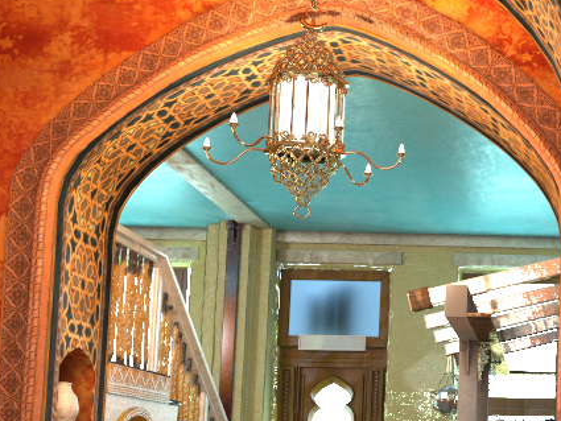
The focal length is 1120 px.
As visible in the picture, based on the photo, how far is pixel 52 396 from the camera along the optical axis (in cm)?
886

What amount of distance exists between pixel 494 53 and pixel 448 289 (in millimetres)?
1883

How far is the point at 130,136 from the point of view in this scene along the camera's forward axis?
9.45 metres

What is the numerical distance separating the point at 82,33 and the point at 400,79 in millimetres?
2295

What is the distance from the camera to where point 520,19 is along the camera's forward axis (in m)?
6.33

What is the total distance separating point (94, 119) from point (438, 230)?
7769 millimetres

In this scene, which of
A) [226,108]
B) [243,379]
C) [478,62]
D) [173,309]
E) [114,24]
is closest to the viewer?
[478,62]

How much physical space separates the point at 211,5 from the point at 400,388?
8122 mm

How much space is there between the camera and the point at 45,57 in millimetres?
9239

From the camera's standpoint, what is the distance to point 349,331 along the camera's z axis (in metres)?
16.4

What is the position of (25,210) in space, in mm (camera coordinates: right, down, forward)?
(-1693, 43, 8998)

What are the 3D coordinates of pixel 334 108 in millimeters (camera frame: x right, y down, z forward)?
(328, -651, 7676)

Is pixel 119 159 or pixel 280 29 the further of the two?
pixel 119 159

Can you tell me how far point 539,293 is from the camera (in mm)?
10612

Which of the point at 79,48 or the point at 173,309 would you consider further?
the point at 173,309

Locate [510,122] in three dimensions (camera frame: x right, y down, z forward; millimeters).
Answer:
(1608, -686, 8438)

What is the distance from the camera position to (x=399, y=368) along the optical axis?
16.0 metres

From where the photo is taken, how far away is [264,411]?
16005 millimetres

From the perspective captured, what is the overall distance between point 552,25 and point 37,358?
15.0 ft

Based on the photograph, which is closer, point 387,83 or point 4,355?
point 4,355

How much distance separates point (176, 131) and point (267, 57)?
103cm

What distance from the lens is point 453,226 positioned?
15638 millimetres

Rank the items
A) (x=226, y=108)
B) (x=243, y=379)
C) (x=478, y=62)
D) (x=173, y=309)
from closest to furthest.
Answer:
(x=478, y=62), (x=226, y=108), (x=173, y=309), (x=243, y=379)
